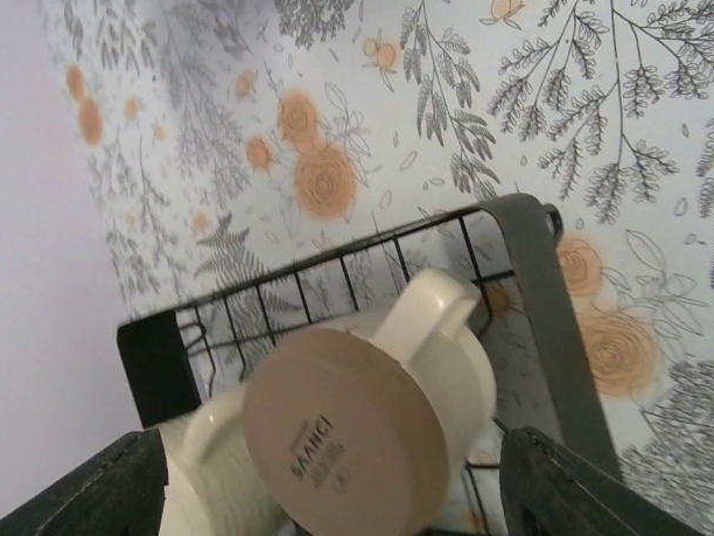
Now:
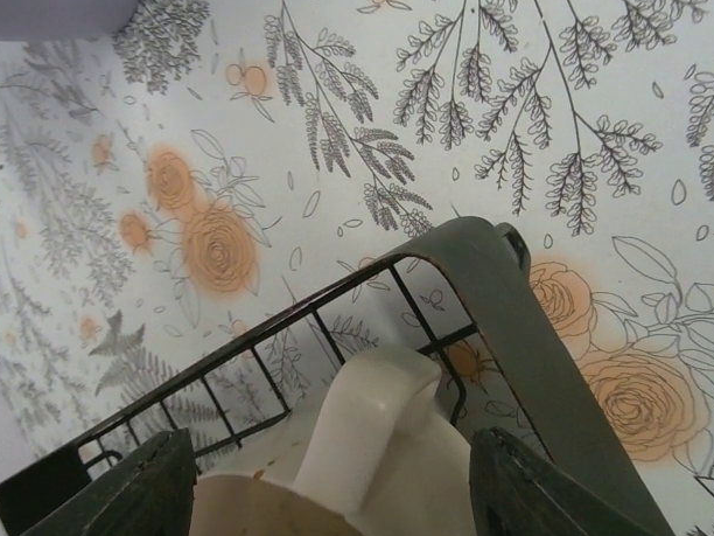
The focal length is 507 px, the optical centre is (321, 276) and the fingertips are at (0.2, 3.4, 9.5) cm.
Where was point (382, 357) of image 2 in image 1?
[446, 273]
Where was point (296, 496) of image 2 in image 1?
[372, 346]
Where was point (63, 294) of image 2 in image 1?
[185, 192]
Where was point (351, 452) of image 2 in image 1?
[414, 325]
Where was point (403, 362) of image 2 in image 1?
[459, 279]
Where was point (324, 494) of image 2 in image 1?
[390, 348]
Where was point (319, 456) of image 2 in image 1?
[392, 324]
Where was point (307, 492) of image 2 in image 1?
[379, 345]
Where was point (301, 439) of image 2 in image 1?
[373, 319]
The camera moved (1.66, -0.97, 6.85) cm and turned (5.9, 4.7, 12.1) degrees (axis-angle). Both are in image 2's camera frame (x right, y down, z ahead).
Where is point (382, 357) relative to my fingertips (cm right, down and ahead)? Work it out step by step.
Same point in image 1: (446, 273)
Lens distortion: small
Without the rotation = (446, 273) rotated by (-5.9, -4.7, -12.1) degrees = (405, 303)
Disparity in y = 303 - 357 = -54 px
Pixels from centre = 303 - 276 = 27 px
Depth = (focal length * move down - pixels from centre * move ahead) / disparity = (507 * (-0.97) - 27 * 6.85) / (-54) = (-491.79 - 184.95) / (-54) = -676.74 / (-54) = 12.5 cm
Right of the camera = (x - centre x) * depth / focal length = (382 - 321) * 12.5 / 507 = 1.5 cm
Down from the camera = (y - centre y) * depth / focal length = (357 - 276) * 12.5 / 507 = 2.0 cm
Offset = (right, down, depth) - fingertips = (1.5, 2.0, 12.5) - (0.2, 3.4, 9.5) = (1.3, -1.4, 3.0) cm
Between the fingers? no
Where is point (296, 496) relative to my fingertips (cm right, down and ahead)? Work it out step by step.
Same point in image 1: (372, 346)
Lens distortion: small
Without the rotation = (372, 346) rotated by (-5.9, -4.7, -12.1) degrees = (350, 391)
Disparity in y = 391 - 496 = -105 px
Pixels from centre = 391 - 276 = 115 px
Depth = (focal length * move down - pixels from centre * move ahead) / disparity = (507 * (-0.97) - 115 * 6.85) / (-105) = (-491.79 - 787.75) / (-105) = -1279.54 / (-105) = 12.2 cm
Right of the camera = (x - centre x) * depth / focal length = (296 - 321) * 12.2 / 507 = -0.6 cm
Down from the camera = (y - centre y) * depth / focal length = (496 - 276) * 12.2 / 507 = 5.3 cm
Offset = (right, down, depth) - fingertips = (-0.6, 5.3, 12.2) - (0.2, 3.4, 9.5) = (-0.8, 1.9, 2.7) cm
Between the fingers? no
